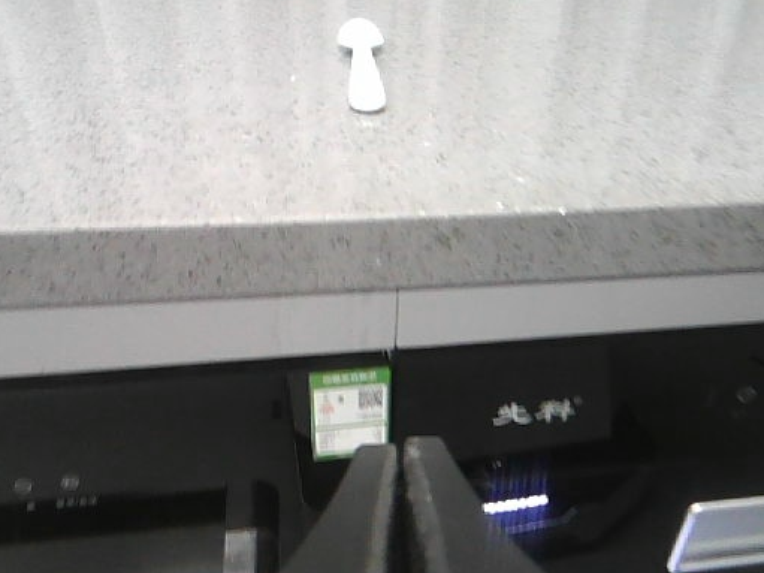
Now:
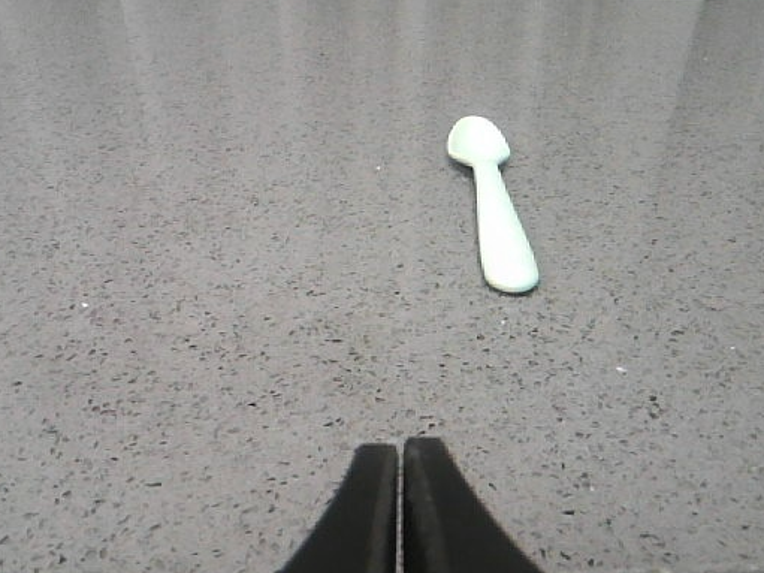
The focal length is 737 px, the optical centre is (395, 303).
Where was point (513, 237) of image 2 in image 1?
[371, 81]
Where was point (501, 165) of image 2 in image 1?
[375, 49]
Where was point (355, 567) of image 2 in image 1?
on the gripper
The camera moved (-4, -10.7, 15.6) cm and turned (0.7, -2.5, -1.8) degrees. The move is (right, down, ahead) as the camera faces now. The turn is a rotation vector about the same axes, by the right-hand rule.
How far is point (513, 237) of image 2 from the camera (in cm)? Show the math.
Match in image 1: (371, 81)
Lens distortion: small
With the camera's turn undone = (371, 81) rotated by (-0.7, 2.5, 1.8) degrees = (410, 91)
Shift in y = 91 - 237 = -146 px
Pixels from centre = 91 - 303 = -212 px
Depth = (focal length · move down - pixels from centre · move ahead) / shift = (737 · (-10.7) - (-212) · 15.6) / (-146) = (-7885.9 - (-3307.2)) / (-146) = -4578.7 / (-146) = 31.4 cm
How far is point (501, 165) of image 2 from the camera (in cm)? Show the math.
Match in image 1: (375, 49)
Lens distortion: small
With the camera's turn undone = (375, 49) rotated by (-0.7, 2.5, 1.8) degrees = (415, 59)
Shift in y = 59 - 165 = -106 px
Pixels from centre = 59 - 303 = -244 px
Depth = (focal length · move down - pixels from centre · move ahead) / shift = (737 · (-10.7) - (-244) · 15.6) / (-106) = (-7885.9 - (-3806.4)) / (-106) = -4079.5 / (-106) = 38.5 cm
